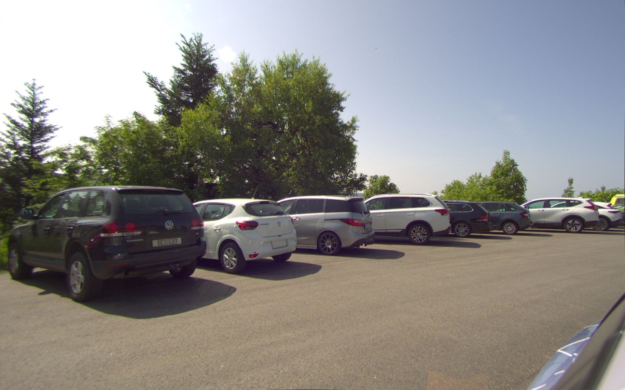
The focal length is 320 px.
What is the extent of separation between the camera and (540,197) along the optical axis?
53.9 feet

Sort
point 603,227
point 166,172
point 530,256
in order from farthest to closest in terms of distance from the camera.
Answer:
point 603,227
point 166,172
point 530,256

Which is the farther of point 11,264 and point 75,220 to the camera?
point 11,264

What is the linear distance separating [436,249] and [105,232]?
817 centimetres

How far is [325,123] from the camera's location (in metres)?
14.8

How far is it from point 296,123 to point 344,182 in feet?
18.5

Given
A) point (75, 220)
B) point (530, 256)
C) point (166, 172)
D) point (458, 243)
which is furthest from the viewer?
point (166, 172)

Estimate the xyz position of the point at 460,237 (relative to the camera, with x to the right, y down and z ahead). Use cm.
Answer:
(595, 174, 1265)

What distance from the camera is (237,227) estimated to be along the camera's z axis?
21.3ft

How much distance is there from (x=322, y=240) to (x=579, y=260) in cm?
622

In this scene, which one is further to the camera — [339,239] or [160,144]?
[160,144]

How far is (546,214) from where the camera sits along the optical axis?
1575 centimetres

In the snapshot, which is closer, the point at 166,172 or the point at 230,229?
the point at 230,229

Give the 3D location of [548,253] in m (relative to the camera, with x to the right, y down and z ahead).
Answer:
(6.50, 1.63, 8.75)

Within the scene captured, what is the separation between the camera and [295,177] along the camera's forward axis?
15.3 m

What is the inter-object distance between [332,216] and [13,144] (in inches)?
610

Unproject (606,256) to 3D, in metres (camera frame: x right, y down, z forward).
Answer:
(7.70, 1.63, 8.34)

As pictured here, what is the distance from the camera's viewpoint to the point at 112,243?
4.54m

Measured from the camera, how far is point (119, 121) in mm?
11252

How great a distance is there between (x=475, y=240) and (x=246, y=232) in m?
9.10

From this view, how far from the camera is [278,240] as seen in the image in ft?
22.4

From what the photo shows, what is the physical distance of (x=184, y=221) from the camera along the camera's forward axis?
5380 mm

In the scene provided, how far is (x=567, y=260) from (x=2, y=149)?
20981mm
